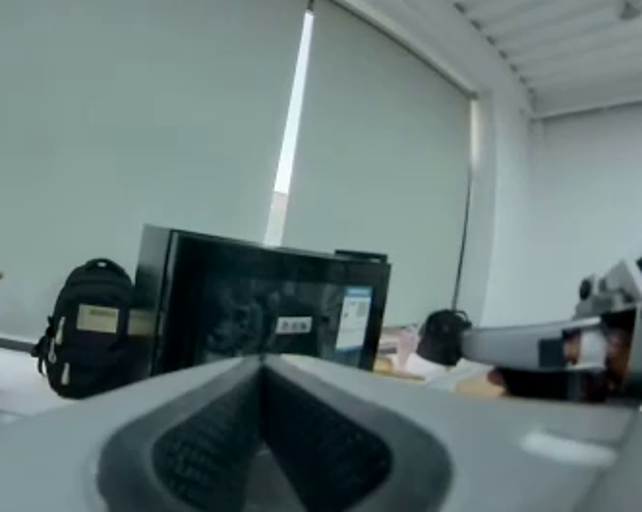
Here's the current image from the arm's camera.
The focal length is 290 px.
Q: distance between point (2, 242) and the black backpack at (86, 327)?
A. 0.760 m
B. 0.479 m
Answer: B
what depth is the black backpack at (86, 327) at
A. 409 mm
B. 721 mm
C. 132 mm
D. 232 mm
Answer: B
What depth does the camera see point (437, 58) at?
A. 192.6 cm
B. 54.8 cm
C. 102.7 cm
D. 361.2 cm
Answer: A
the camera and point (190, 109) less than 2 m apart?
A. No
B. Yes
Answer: B
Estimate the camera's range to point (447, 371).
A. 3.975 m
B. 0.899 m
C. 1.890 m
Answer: C
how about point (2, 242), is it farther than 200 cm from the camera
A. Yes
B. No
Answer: B
